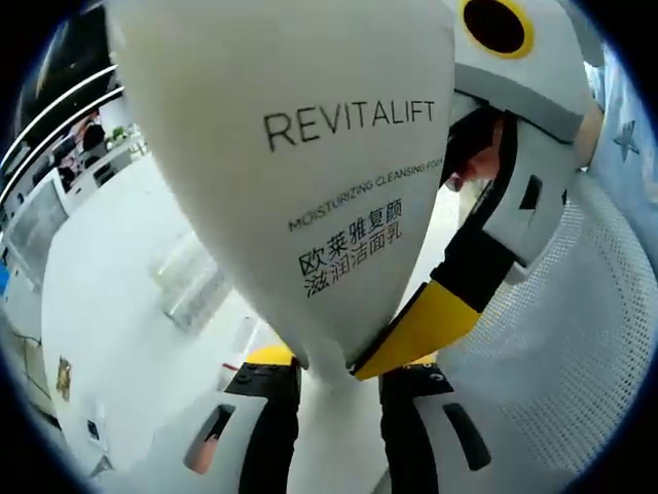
is the surface at (177, 261) closer than 76 mm to the camera
No.
Distance of the surface at (337, 401) from the lens in millimetres?
The image puts the surface at (337, 401) at a depth of 124 mm.
Would you say the surface at (436, 375) or the surface at (313, 408) is farther from the camera?
Between the surface at (436, 375) and the surface at (313, 408), the more distant from the lens is the surface at (313, 408).
What distance is the surface at (458, 354) from the camera at in millimetres?
The estimated depth of the surface at (458, 354) from the camera is 142 mm.
Is the surface at (339, 391) less than 90 mm out from the lens?
No.
the surface at (204, 331) further than 300 mm from cam
No.
